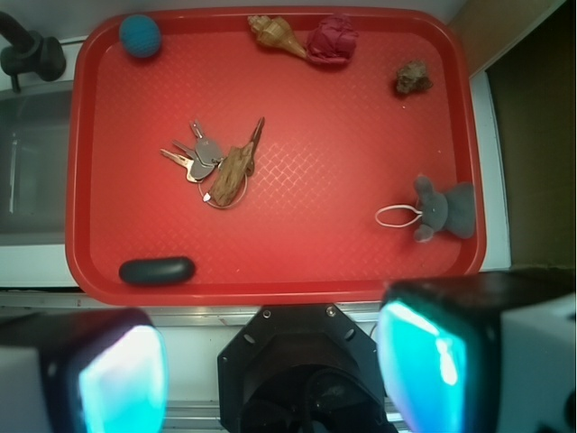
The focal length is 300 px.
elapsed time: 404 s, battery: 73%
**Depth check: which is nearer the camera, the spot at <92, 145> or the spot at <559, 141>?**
Of the spot at <92, 145> and the spot at <559, 141>, the shallower in depth is the spot at <559, 141>.

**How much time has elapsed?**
The elapsed time is 404 s.

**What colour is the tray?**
Bright red

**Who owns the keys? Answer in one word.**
Unknown

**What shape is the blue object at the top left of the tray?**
It is round like a ball.

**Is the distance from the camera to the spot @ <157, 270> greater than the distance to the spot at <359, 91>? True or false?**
false

